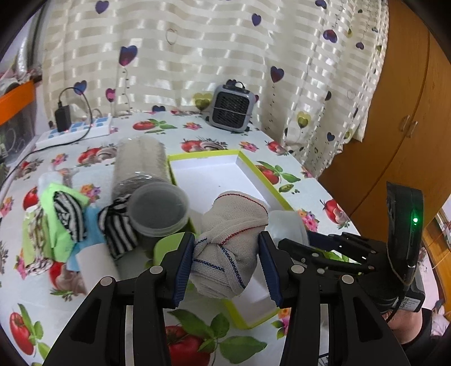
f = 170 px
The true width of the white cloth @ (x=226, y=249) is 3.9 cm.
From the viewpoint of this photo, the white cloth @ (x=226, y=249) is 10.0 cm away.
